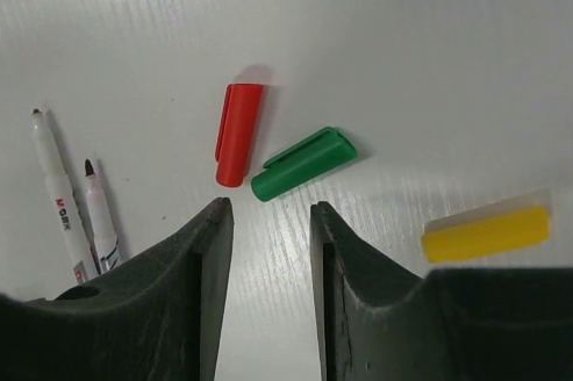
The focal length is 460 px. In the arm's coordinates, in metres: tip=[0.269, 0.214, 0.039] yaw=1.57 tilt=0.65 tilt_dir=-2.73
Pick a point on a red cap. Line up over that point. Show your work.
Red cap: at (242, 102)
Going straight down, the gripper lands at: (299, 182)
Offset right in the picture ≈ -0.022 m
Offset up in the picture ≈ 0.030 m
Picture right, in the arm's axes = (cos(yaw), sin(yaw)) = (cos(1.57), sin(1.57)) = (0.001, 1.000)
Picture up, in the arm's axes = (-sin(yaw), cos(yaw)) = (-1.000, 0.001)
Move = offset right × picture right + offset up × picture up = -0.022 × (0.001, 1.000) + 0.030 × (-1.000, 0.001) = (-0.030, -0.022) m
Target = tip + move = (0.269, 0.214) + (-0.030, -0.022) = (0.239, 0.192) m
Length of the move = √((-0.030)² + (-0.022)²) = 0.037 m
Already lined up (within 0.02 m)? 0.037 ≥ 0.02, so no
